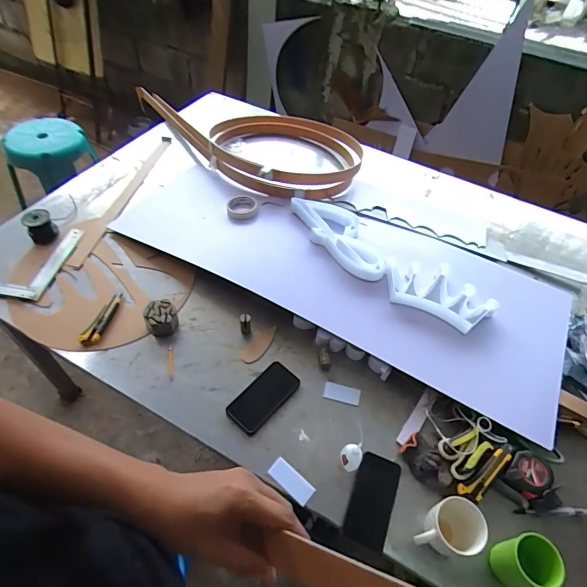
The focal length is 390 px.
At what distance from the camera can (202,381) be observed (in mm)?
870

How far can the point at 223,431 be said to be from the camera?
0.816 metres

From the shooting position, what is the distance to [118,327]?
0.920 meters

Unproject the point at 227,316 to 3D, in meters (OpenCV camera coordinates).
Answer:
(-0.166, 0.057, 0.985)

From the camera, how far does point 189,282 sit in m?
1.021

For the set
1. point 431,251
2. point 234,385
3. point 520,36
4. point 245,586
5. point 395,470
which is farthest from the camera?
point 520,36

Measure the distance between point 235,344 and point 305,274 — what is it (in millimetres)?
275

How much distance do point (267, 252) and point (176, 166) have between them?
489 mm

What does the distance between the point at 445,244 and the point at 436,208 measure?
262mm

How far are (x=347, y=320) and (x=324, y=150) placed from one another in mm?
754

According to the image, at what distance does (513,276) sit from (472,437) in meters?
0.508

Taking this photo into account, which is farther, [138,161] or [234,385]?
[138,161]

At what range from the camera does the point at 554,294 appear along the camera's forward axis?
106.4 centimetres

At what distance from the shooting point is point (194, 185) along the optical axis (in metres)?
1.236

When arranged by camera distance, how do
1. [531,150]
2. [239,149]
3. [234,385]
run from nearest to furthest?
[234,385]
[239,149]
[531,150]

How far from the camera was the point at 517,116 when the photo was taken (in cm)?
174.8

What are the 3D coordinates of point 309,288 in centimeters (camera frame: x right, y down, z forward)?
(4.2, -1.2, 104.5)

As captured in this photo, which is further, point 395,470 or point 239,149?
point 239,149

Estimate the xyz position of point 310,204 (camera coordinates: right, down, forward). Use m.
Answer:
(0.050, -0.255, 1.135)

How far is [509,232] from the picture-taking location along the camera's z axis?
1.276 meters

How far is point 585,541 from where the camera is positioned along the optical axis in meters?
0.729

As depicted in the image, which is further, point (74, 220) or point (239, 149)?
point (239, 149)

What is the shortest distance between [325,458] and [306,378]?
0.566 feet
